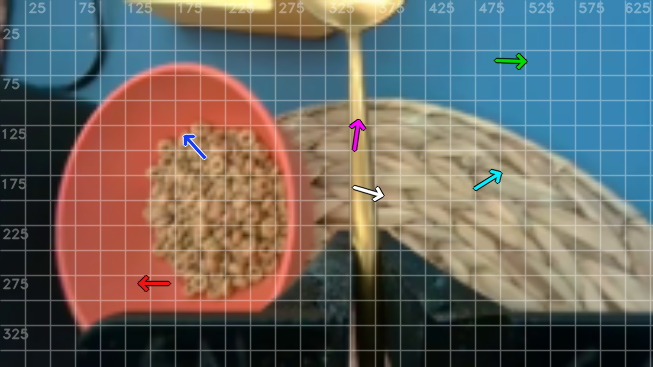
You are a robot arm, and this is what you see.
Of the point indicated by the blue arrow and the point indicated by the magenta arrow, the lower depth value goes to the point indicated by the magenta arrow.
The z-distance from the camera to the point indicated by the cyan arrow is 0.171 m.
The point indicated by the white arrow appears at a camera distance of 0.194 m.
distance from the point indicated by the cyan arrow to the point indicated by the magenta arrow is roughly 0.106 m
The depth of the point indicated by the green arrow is 0.178 m.
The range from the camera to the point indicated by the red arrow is 0.201 m.
